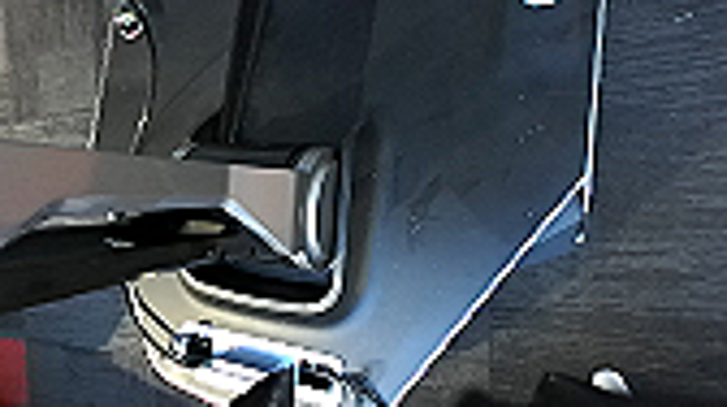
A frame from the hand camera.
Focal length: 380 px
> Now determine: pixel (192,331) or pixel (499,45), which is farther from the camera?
Pixel (192,331).
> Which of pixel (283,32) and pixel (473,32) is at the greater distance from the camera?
Pixel (283,32).
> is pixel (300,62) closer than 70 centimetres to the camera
Yes.
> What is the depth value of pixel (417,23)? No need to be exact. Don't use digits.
Forty-two centimetres.
